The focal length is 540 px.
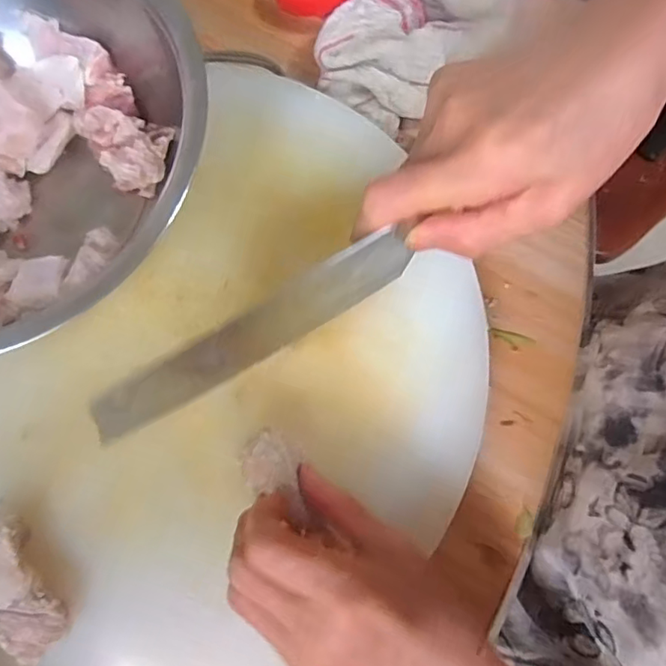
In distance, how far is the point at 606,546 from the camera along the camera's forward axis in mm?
271

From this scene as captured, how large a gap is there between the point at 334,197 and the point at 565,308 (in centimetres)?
17.5

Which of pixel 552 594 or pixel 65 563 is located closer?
pixel 65 563

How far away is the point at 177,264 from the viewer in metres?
0.361

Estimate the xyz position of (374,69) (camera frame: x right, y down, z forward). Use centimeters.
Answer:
(2.7, -18.5, 38.2)

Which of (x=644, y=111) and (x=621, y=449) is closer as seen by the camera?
(x=644, y=111)

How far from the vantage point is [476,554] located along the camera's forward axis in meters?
0.340

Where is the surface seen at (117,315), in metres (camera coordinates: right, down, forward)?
(-0.146, -0.012, 0.351)

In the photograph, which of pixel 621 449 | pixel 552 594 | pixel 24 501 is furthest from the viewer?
pixel 552 594

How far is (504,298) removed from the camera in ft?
1.258

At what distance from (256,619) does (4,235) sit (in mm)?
299

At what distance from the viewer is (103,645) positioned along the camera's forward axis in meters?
0.294

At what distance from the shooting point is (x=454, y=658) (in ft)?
0.839

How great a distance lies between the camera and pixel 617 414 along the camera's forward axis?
28.9cm

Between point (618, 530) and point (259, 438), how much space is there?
185mm

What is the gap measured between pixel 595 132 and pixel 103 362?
295 mm

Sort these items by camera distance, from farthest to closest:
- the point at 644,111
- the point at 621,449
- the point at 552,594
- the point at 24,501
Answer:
the point at 552,594
the point at 24,501
the point at 621,449
the point at 644,111

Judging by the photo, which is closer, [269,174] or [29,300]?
[29,300]

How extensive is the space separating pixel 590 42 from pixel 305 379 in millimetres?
219

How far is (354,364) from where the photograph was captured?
13.55 inches

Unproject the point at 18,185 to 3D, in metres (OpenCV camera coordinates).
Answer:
(-0.220, -0.103, 0.358)

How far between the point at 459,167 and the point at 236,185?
197mm

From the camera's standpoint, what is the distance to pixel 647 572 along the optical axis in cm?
24.7
